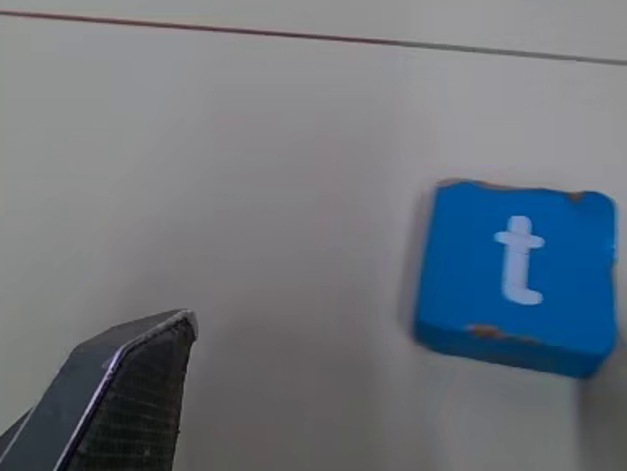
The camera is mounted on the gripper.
Determine whether point (322, 70) or point (470, 332) is closer to the camera.
Answer: Point (470, 332)
Determine whether point (533, 192) or point (130, 338) is closer to the camera.
Answer: Point (130, 338)
Determine whether point (419, 51) or point (147, 250) is closer to the camera.
Answer: Point (147, 250)
Using depth, how far is point (304, 424) from point (470, 332)? Round it.
Answer: 3 cm
I'm wondering how far point (322, 70) is from point (147, 250). Round it.
Answer: 6 cm
Find the depth of point (304, 424). Round it.
Answer: 10 cm
